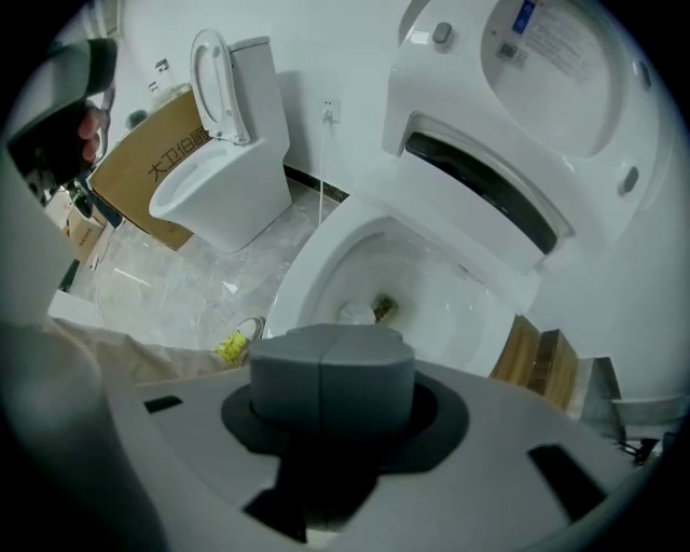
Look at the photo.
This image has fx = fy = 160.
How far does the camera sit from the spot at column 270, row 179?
Approximately 0.601 m
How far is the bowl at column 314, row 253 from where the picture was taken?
Approximately 0.268 m
